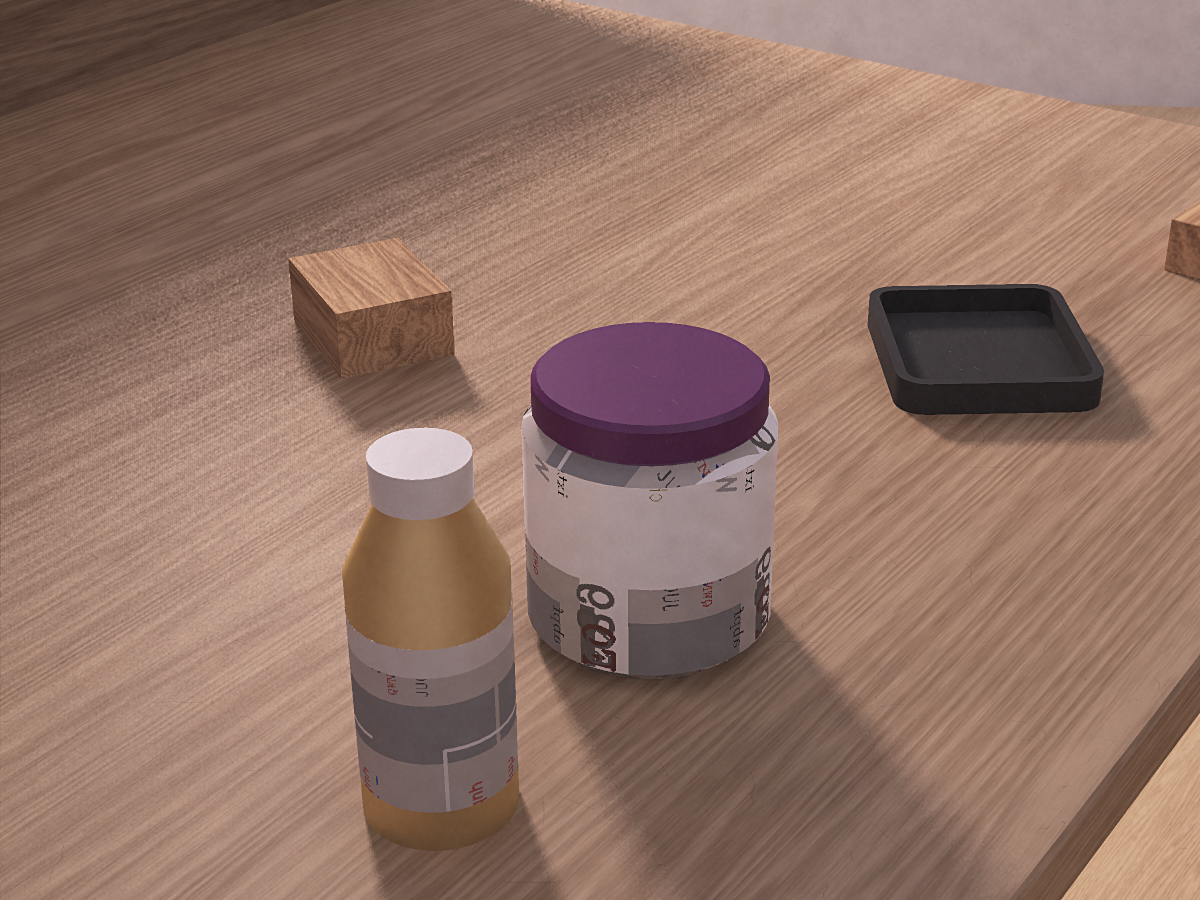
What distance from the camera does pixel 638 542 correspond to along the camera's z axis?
24.16 inches

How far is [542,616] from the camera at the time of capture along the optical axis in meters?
0.653

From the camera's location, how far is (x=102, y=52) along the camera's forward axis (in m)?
1.210

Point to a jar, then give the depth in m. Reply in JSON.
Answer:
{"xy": [649, 498], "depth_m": 0.605}

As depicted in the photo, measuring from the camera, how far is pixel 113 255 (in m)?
0.971

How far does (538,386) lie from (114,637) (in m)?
0.183

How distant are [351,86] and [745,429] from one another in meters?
0.666

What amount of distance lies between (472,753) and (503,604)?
48mm

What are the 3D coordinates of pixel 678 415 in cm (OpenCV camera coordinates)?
(2.5, -1.1, 60.4)

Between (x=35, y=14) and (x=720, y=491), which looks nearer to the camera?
(x=720, y=491)

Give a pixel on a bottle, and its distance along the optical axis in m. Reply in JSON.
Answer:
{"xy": [431, 649], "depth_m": 0.536}

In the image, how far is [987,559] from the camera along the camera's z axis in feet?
2.336

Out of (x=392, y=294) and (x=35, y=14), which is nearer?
(x=392, y=294)

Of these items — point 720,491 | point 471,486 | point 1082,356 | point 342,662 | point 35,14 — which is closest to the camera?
point 471,486

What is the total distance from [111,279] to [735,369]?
430mm

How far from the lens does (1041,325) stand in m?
0.882

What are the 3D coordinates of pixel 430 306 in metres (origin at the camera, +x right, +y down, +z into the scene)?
(-0.076, -0.065, 0.850)

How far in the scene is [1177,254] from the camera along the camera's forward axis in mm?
935

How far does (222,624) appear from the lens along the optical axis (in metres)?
0.679
